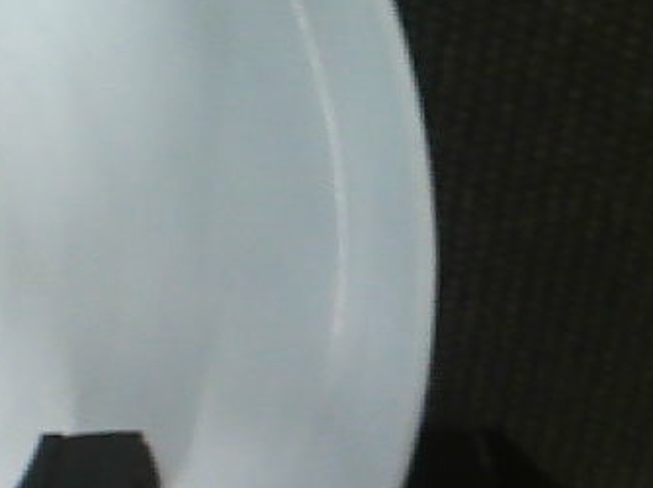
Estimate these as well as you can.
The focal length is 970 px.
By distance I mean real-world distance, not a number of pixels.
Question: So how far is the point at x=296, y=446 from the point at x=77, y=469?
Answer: From the point at x=296, y=446 to the point at x=77, y=469 it is 3.0 centimetres.

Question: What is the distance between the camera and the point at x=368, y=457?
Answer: The depth of the point at x=368, y=457 is 11.3 centimetres.

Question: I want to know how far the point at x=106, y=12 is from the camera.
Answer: The depth of the point at x=106, y=12 is 10.7 centimetres.

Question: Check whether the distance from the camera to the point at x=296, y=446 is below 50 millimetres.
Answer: No.

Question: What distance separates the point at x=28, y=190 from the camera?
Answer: The point at x=28, y=190 appears at a camera distance of 11.4 centimetres.

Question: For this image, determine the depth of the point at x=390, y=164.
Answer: The camera is separated from the point at x=390, y=164 by 10.6 centimetres.

